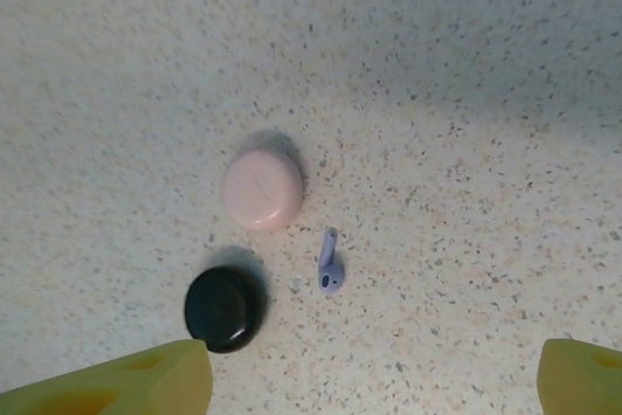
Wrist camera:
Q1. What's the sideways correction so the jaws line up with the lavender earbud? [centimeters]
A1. 2.1 to the left

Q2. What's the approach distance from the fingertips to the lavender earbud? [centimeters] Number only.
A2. 13.2

